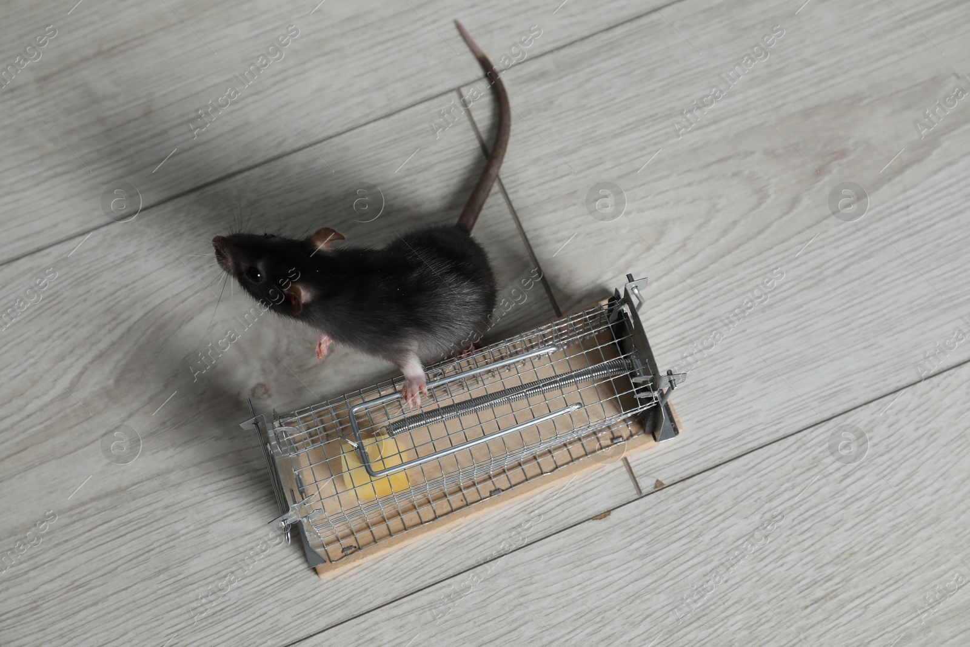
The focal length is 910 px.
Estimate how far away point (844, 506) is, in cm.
57.6
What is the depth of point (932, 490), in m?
0.579
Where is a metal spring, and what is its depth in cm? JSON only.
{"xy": [511, 394], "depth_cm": 50.1}
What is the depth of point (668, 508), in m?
0.572
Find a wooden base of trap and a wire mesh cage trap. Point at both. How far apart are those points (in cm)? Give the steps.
Wooden base of trap: pixel (490, 502), depth ≈ 54.0 cm
Wire mesh cage trap: pixel (467, 433), depth ≈ 53.6 cm
Gap in the image plane ≈ 4.4 cm
Depth gap = 54.0 - 53.6 = 0.4 cm
Total distance = sqrt(gap in the image plane^2 + depth gap^2) = sqrt(4.4^2 + 0.4^2) = 4.4 cm
